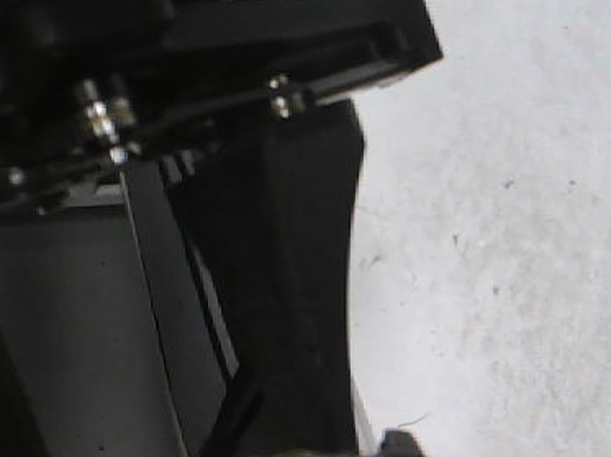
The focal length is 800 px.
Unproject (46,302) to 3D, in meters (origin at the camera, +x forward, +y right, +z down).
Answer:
(1.331, -0.431, 0.123)

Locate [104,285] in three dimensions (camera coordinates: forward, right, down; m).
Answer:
(1.278, -0.322, 0.092)

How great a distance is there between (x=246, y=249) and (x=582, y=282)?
15.9 cm

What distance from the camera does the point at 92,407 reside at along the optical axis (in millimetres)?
1198

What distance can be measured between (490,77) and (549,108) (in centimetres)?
2.9

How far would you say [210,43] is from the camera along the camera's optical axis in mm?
122

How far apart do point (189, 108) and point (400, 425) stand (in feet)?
0.61

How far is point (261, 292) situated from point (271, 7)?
0.05m

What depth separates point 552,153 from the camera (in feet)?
0.94

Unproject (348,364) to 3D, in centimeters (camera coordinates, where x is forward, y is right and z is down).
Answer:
(14.4, 0.8, 2.5)

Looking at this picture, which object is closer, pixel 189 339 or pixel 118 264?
pixel 189 339

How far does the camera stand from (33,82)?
0.359ft

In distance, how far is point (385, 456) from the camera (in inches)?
2.36

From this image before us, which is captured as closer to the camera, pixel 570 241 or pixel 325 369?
pixel 325 369

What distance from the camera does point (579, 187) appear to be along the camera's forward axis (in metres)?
0.28

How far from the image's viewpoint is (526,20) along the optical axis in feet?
1.02

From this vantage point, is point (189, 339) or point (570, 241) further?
point (189, 339)

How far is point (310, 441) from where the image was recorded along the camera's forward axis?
0.480ft

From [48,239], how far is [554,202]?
4.016ft

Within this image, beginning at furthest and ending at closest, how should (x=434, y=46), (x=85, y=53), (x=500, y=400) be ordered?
(x=500, y=400) → (x=434, y=46) → (x=85, y=53)

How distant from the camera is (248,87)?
0.13 m

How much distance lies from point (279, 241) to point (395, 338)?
0.17m

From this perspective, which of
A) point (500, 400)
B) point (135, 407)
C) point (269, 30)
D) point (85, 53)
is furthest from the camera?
point (135, 407)
